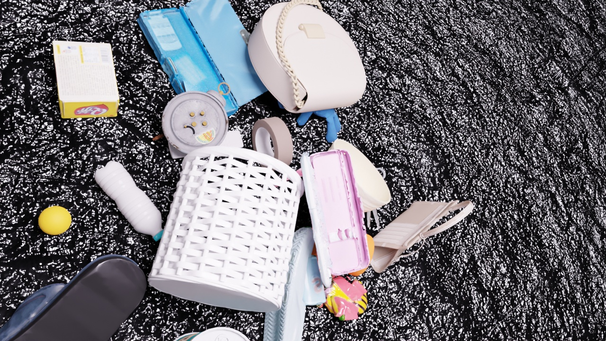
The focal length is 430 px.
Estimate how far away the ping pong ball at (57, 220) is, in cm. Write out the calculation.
Opposite edges: (38, 220), (71, 220)
Physical size parallel to the image plane ~ 4.7 cm
Size in the image = 71 - 38 = 33 px
Depth = focal length * physical size / size in the image = 430 * 4.7 / 33 = 61.2 cm
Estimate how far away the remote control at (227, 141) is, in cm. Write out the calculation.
Opposite edges: (169, 150), (242, 137)
Physical size parallel to the image plane ~ 13.0 cm
Size in the image = sqrt((242 - 169)**2 + (150 - 137)**2) = 74 px
Depth = focal length * physical size / size in the image = 430 * 13.0 / 74 = 75.5 cm
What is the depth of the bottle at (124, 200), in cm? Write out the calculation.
Opposite edges: (103, 167), (160, 236)
Physical size parallel to the image plane ~ 13.7 cm
Size in the image = sqrt((160 - 103)**2 + (236 - 167)**2) = 89 px
Depth = focal length * physical size / size in the image = 430 * 13.7 / 89 = 66.2 cm
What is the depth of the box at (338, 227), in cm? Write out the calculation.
Opposite edges: (325, 152), (347, 274)
Physical size parallel to the image plane ~ 19.2 cm
Size in the image = sqrt((347 - 325)**2 + (274 - 152)**2) = 124 px
Depth = focal length * physical size / size in the image = 430 * 19.2 / 124 = 66.6 cm
